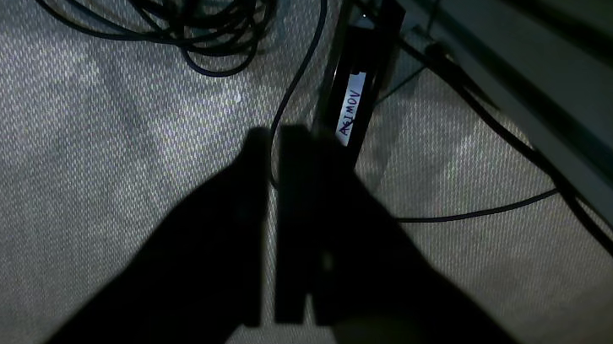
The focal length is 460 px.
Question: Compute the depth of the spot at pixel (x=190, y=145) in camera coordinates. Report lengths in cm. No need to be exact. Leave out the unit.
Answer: 71

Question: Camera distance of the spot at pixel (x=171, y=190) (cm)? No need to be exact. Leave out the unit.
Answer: 75

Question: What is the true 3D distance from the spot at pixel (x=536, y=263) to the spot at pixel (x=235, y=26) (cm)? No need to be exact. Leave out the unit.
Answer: 73

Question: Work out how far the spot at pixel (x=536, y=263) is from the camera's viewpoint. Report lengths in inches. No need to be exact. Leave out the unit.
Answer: 36

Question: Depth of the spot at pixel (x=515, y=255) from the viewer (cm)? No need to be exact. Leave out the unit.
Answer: 90

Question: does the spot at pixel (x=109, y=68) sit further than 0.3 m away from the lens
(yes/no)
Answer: yes

